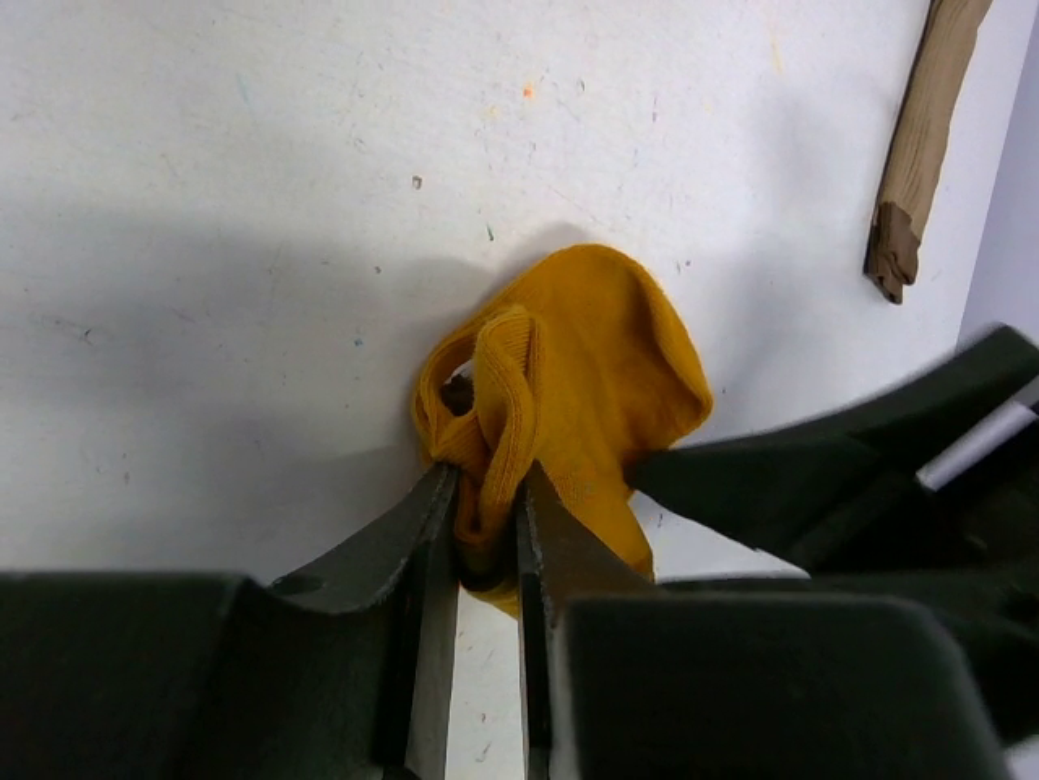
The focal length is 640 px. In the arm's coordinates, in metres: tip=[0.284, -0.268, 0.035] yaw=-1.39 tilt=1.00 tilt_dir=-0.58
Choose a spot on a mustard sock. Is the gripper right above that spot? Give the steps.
Mustard sock: at (585, 358)
Where the gripper would land: (425, 446)
Offset right in the image ~ 0.040 m
Offset up in the image ~ 0.021 m
Image right, in the arm's axes = (cos(yaw), sin(yaw)) = (cos(-1.39), sin(-1.39)) = (0.180, -0.984)
Image up, in the arm's axes = (-sin(yaw), cos(yaw)) = (0.984, 0.180)
Move = offset right * image right + offset up * image up = 0.040 * (0.180, -0.984) + 0.021 * (0.984, 0.180) = (0.028, -0.036) m
New position = tip + move = (0.284, -0.268) + (0.028, -0.036) = (0.312, -0.304) m
Length of the move = sqrt(0.028**2 + (-0.036)**2) = 0.046 m
Lined up (within 0.02 m)? 0.046 >= 0.02, so no
